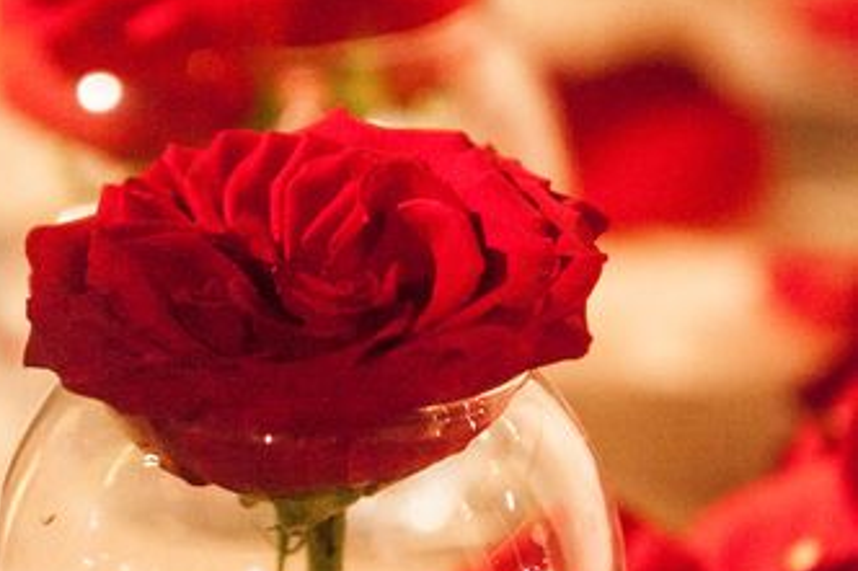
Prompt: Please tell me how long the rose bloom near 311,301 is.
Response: Estimated 7.2 centimetres.

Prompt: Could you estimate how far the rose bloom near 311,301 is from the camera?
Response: Its depth is about 47.2 centimetres.

